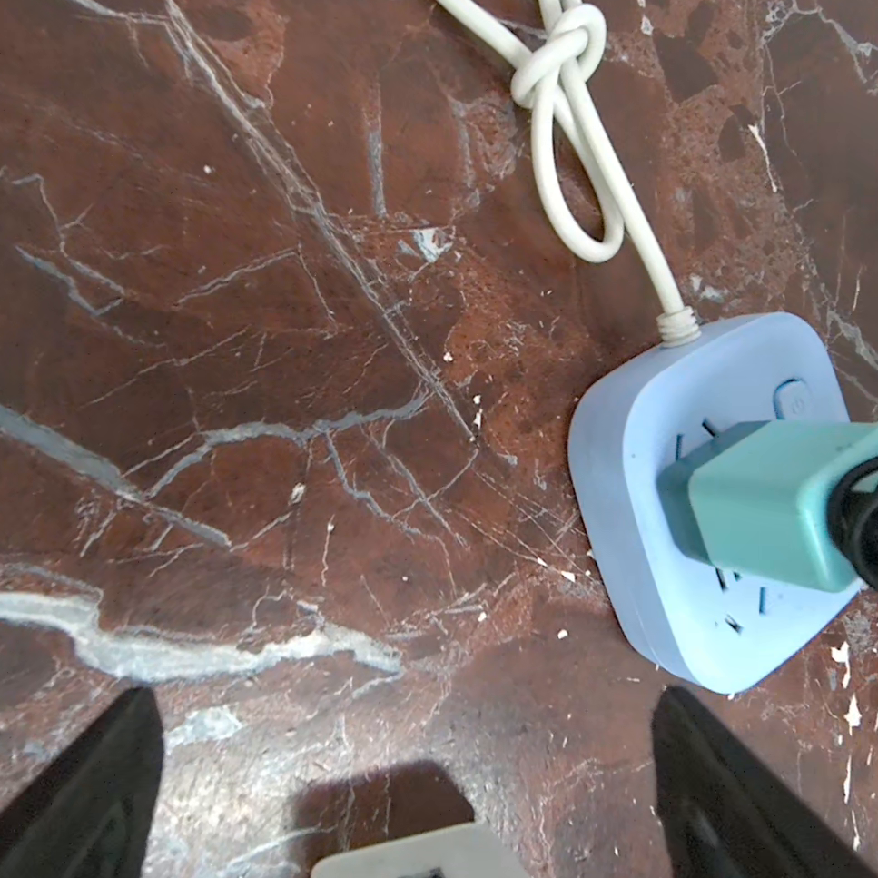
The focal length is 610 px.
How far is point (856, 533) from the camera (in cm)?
12.7
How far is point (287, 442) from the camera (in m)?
0.165
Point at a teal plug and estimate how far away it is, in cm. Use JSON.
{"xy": [746, 489], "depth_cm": 14.9}
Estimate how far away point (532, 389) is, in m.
0.197
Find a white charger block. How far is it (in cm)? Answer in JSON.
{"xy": [449, 875], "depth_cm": 15.9}
